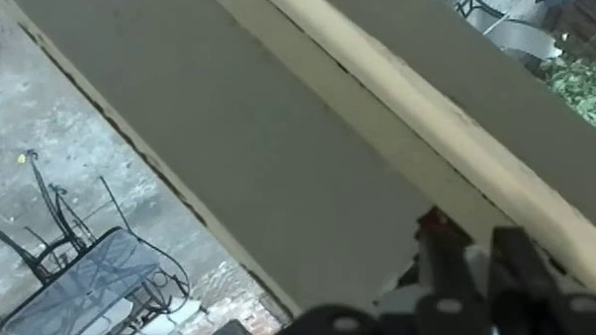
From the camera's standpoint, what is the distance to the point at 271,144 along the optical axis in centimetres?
21.9

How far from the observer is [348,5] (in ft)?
1.086

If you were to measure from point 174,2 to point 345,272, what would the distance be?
0.355ft

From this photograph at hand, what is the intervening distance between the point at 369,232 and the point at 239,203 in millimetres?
40

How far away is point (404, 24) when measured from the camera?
326 millimetres

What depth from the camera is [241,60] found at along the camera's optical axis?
0.757 feet

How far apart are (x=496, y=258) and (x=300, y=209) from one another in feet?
0.223

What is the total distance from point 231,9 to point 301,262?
0.088 metres

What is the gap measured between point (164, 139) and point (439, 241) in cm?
10.2

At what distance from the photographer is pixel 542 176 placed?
0.294 meters

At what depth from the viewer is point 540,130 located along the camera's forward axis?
0.302 m

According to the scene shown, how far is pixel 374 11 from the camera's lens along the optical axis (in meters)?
0.329

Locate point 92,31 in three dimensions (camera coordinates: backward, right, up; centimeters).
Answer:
(-24.4, -6.7, 4.4)

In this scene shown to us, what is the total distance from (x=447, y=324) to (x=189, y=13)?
0.156m

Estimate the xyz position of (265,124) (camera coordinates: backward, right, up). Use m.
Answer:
(-0.221, -0.010, 0.013)

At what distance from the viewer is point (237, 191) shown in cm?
21.6

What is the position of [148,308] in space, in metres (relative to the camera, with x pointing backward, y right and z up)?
(-4.851, -0.986, -0.943)

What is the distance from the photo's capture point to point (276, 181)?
0.215 meters
